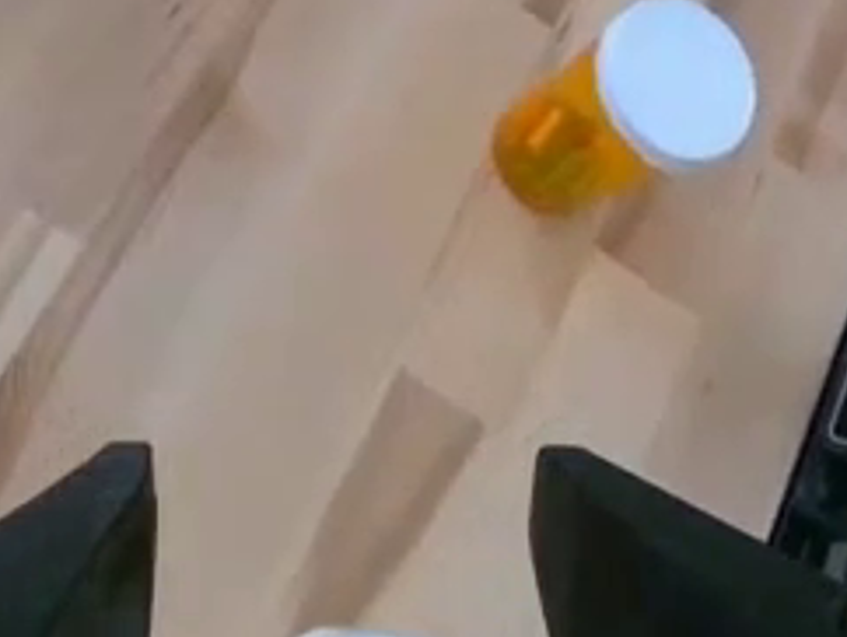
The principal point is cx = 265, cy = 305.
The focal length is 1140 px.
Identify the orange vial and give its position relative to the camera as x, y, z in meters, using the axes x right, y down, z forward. (0.097, -0.049, 0.290)
